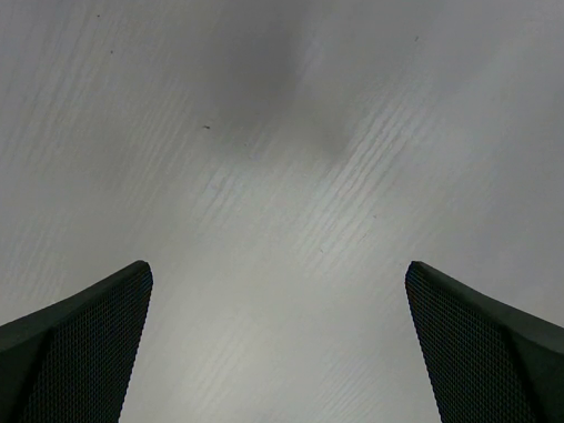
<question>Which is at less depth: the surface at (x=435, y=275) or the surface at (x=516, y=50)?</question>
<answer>the surface at (x=435, y=275)</answer>
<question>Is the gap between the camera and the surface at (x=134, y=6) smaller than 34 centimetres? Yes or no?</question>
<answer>yes</answer>
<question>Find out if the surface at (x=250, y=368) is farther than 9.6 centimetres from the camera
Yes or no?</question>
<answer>yes</answer>
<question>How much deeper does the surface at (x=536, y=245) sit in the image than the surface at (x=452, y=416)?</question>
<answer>9.6 centimetres</answer>
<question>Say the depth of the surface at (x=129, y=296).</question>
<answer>13.0 centimetres</answer>
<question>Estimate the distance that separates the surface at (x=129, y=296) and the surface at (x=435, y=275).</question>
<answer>9.2 centimetres</answer>
